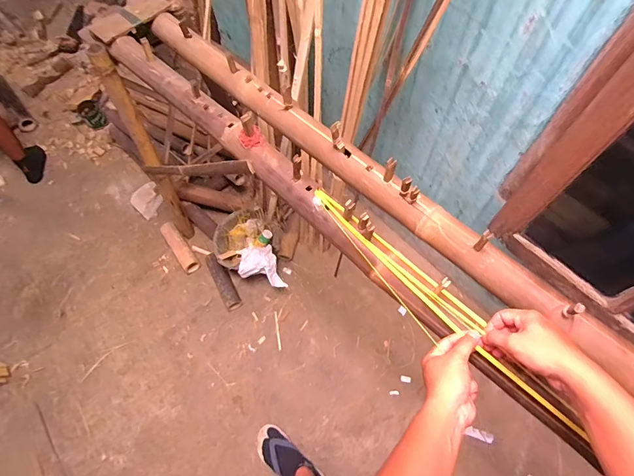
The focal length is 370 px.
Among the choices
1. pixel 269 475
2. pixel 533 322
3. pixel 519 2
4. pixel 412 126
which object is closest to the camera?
pixel 533 322

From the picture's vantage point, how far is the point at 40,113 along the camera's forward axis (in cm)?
204.8

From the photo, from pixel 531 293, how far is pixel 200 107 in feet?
2.382

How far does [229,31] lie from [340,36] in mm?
760

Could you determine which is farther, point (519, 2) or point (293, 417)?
point (293, 417)

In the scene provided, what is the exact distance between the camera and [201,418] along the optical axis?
1.307 m

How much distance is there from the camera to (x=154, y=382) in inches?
53.61

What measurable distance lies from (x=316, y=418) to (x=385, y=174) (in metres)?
0.981

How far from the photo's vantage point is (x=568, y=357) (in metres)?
0.433

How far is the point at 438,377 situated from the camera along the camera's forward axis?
0.493 metres

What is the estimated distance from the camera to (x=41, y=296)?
158.7cm

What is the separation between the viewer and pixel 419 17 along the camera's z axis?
0.830 m

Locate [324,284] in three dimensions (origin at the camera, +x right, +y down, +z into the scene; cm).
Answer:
(3.1, 19.1, 153.0)

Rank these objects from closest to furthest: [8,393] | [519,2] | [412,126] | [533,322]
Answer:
[533,322], [519,2], [412,126], [8,393]

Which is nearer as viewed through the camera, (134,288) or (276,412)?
(276,412)

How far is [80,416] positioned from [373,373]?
3.471ft

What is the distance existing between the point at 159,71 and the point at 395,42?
0.534 meters

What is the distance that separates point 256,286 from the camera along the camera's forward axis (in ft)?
4.993

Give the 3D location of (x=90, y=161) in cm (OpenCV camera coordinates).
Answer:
(-116.0, -39.0, 189.2)

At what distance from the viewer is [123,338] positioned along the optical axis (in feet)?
4.749

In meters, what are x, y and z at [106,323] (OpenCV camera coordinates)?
(-0.850, 0.345, 1.495)

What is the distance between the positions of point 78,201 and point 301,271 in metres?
1.167

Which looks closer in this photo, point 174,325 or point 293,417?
point 293,417
